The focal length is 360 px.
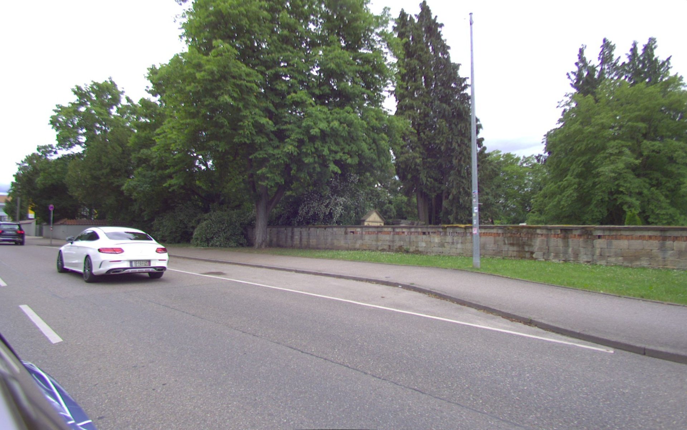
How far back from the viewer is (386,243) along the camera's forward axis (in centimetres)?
1729

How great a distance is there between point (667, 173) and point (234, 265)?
3269cm

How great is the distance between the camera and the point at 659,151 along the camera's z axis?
29.6m

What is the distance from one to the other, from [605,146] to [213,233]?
100ft

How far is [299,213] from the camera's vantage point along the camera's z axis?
2299cm

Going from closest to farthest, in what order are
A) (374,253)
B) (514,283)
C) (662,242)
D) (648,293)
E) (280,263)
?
(648,293) < (514,283) < (662,242) < (280,263) < (374,253)

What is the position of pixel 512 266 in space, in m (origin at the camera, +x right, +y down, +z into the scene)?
(5.85, 1.73, 12.00)

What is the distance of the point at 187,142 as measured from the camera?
17.8 m

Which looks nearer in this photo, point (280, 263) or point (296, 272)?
point (296, 272)

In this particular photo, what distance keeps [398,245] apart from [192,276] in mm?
9320

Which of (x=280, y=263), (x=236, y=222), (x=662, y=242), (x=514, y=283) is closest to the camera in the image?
(x=514, y=283)

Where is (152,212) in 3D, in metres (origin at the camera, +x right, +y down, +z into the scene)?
(-14.22, -0.10, 27.37)

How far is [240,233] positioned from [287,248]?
394 centimetres

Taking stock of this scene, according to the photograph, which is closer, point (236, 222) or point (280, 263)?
point (280, 263)

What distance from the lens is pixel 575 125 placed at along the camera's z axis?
1134 inches

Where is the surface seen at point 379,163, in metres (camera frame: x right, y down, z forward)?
(2.27, -2.66, 19.48)

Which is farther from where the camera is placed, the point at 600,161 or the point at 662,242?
the point at 600,161

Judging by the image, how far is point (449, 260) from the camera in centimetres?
1415

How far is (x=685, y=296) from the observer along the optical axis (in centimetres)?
716

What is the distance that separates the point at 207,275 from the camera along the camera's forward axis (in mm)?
11948

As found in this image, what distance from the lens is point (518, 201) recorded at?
182ft

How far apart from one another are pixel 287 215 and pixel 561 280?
1553 cm

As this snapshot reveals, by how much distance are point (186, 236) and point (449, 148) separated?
69.2 ft
